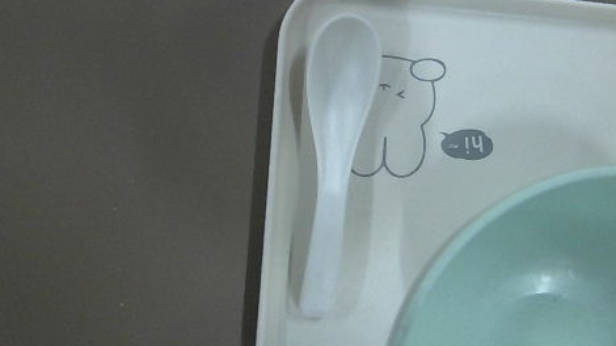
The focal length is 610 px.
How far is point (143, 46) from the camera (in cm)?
29.2
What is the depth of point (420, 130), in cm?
31.5
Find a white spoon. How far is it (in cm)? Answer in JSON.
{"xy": [344, 59], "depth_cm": 29.5}
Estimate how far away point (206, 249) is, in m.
0.293
